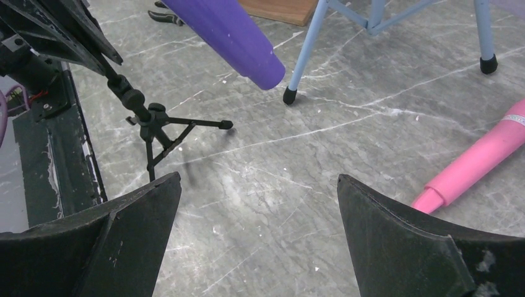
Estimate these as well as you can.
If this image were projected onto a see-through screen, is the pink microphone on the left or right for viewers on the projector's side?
right

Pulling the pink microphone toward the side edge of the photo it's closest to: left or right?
right

